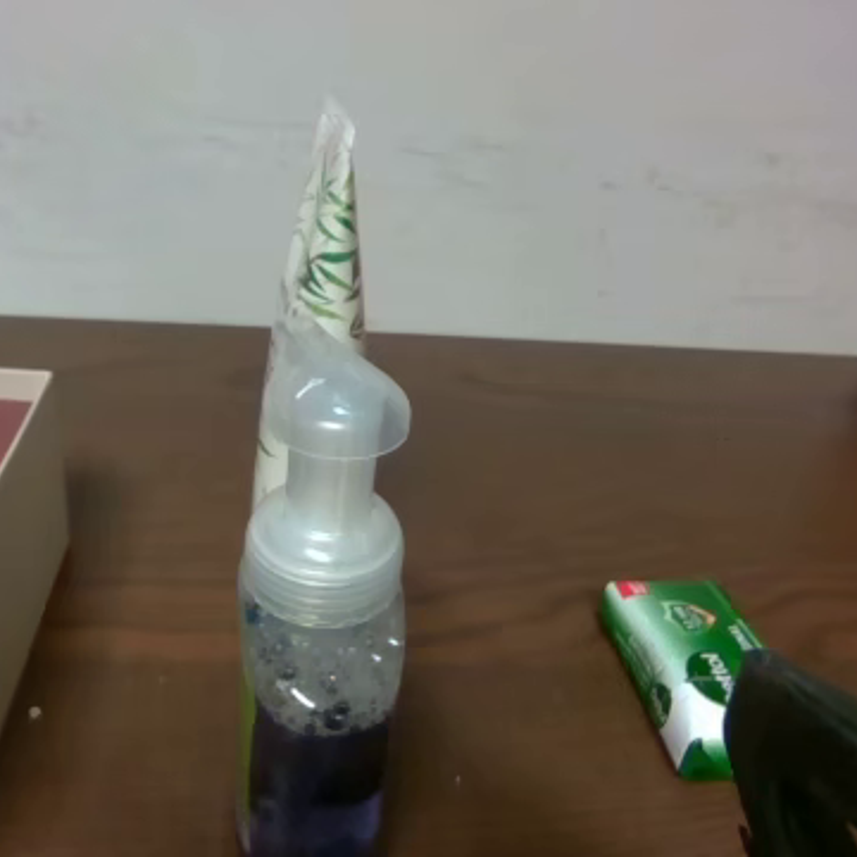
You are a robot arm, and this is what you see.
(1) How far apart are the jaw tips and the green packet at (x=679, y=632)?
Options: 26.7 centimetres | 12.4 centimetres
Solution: 26.7 centimetres
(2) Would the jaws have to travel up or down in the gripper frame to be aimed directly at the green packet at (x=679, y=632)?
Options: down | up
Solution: down
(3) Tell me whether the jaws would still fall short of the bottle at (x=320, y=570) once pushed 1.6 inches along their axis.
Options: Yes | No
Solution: Yes
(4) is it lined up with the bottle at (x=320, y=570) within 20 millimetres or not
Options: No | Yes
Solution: No
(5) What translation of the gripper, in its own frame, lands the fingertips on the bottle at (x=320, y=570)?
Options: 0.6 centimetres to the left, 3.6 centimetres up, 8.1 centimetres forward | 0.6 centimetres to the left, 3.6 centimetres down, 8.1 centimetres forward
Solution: 0.6 centimetres to the left, 3.6 centimetres down, 8.1 centimetres forward
